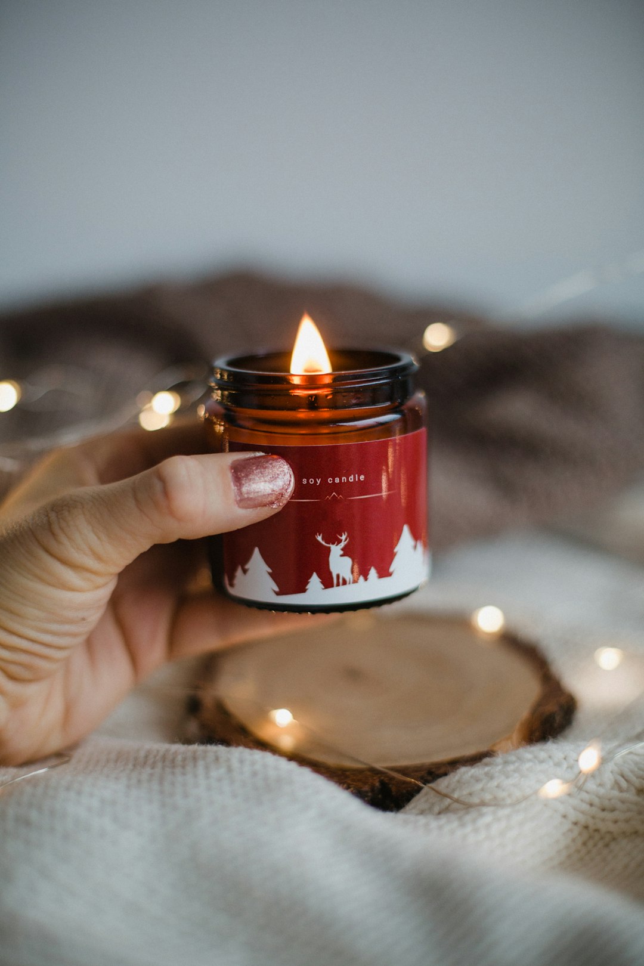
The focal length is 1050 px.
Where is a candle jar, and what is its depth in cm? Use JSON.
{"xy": [333, 481], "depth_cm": 31.2}
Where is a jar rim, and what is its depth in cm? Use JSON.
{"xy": [338, 377], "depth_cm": 30.6}
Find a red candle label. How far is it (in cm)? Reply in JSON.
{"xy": [339, 528], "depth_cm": 31.7}
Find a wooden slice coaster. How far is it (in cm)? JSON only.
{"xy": [383, 699], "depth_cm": 38.3}
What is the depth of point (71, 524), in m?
0.305
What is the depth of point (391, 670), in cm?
40.3
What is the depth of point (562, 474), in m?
0.523
